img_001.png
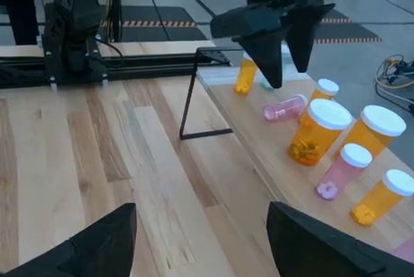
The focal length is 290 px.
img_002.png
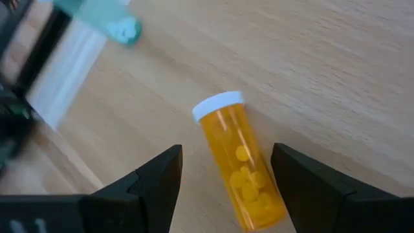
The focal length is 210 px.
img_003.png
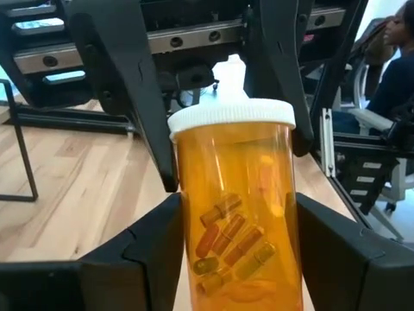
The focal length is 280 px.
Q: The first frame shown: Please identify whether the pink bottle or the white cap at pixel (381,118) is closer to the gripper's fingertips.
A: the pink bottle
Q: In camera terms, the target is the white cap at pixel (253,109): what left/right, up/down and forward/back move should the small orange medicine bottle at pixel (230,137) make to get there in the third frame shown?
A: right 0.007 m, then up 0.009 m, then back 0.000 m
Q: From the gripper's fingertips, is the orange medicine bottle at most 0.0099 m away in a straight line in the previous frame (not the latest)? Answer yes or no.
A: no
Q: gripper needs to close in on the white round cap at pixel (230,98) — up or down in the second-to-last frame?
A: up
